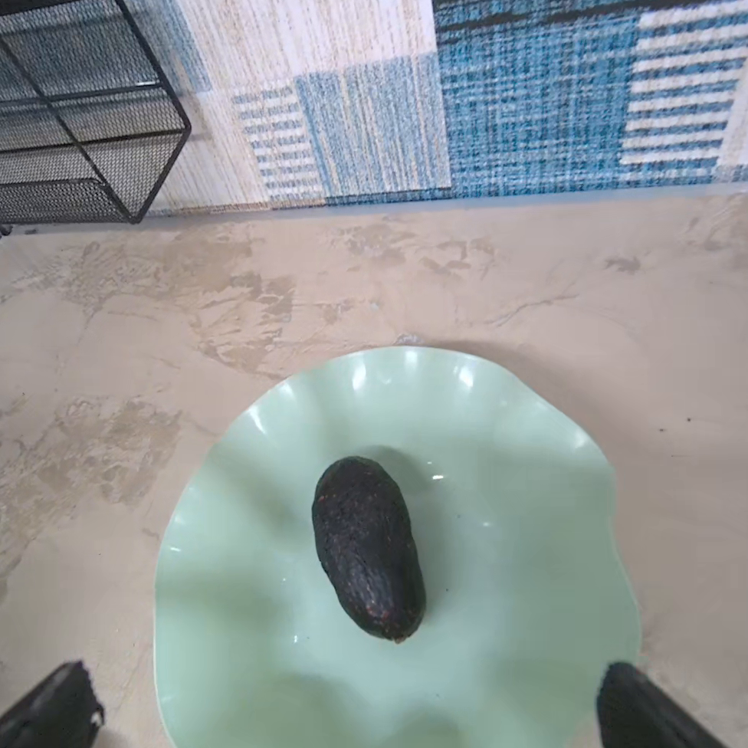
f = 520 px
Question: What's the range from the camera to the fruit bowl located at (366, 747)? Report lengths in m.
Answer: 0.241 m

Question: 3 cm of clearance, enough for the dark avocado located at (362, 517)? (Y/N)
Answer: N

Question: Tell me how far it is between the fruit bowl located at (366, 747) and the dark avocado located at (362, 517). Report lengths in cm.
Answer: 9.8 cm

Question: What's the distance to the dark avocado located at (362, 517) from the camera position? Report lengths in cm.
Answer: 26.2 cm

